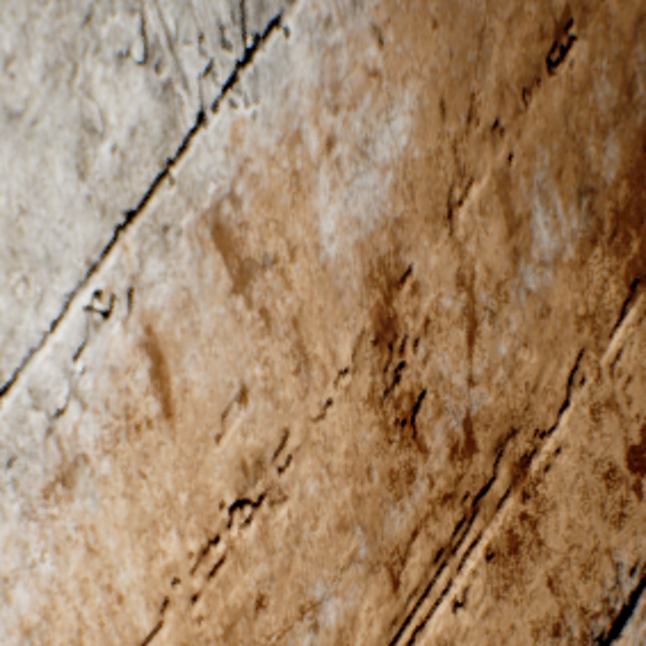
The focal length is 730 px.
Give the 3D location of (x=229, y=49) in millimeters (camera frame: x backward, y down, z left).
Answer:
(-832, -276, 95)

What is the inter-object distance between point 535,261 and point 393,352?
8.5 inches

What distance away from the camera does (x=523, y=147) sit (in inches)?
36.1

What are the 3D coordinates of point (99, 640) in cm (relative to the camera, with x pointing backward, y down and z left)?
(-75, 34, 24)

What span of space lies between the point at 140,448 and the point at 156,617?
187 mm

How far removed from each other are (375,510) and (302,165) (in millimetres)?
398

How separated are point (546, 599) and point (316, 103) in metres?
0.66

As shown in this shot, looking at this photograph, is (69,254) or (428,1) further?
(428,1)

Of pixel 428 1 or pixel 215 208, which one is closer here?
pixel 215 208

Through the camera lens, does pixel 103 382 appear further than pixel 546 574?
No

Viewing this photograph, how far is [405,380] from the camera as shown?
33.8 inches

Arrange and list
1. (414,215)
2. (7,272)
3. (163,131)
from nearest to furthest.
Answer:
(7,272) < (163,131) < (414,215)

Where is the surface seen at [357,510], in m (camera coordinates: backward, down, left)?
(-0.83, 0.22, -0.04)

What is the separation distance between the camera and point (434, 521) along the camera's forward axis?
2.81 ft

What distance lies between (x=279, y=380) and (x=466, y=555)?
12.6 inches

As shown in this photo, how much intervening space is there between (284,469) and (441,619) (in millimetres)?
279

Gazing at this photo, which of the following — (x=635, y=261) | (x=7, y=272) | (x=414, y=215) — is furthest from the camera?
(x=635, y=261)

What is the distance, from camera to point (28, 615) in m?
0.73

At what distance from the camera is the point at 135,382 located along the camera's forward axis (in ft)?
2.56

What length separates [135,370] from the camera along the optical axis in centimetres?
78

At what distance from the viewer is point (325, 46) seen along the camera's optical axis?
86cm

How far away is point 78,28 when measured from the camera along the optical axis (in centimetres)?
79

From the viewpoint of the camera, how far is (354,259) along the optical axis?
0.85 meters
